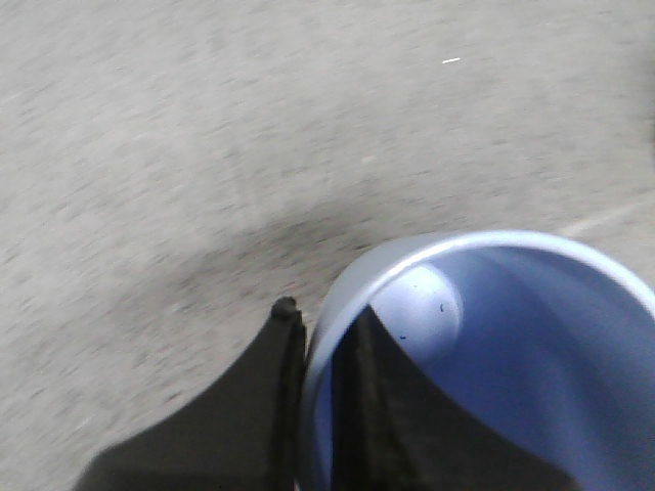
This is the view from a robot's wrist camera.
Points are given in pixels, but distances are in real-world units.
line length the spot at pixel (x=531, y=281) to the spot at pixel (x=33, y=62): 28 cm
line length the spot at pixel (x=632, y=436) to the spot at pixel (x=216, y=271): 19 cm
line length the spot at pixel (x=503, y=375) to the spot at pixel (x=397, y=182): 13 cm
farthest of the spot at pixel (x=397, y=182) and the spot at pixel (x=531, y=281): the spot at pixel (x=397, y=182)
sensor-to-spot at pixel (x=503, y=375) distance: 16 cm
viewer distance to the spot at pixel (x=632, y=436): 12 cm
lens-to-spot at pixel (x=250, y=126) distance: 27 cm
